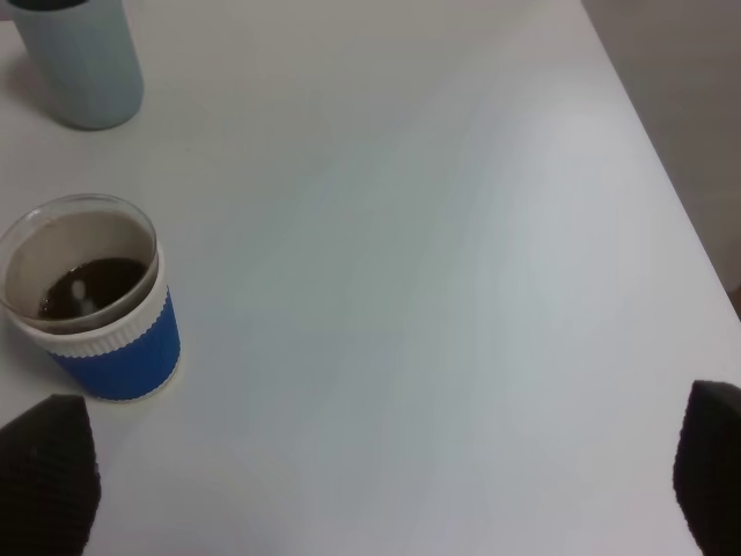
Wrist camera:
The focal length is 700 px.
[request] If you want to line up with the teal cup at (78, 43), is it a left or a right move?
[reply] left
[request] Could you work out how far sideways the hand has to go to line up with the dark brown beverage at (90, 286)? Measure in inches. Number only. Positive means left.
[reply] +5.1
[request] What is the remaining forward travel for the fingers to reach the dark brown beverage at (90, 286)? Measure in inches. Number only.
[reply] 8.4
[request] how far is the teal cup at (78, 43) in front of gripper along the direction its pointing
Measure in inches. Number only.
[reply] 14.6
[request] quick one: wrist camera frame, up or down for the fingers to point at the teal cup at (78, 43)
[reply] up
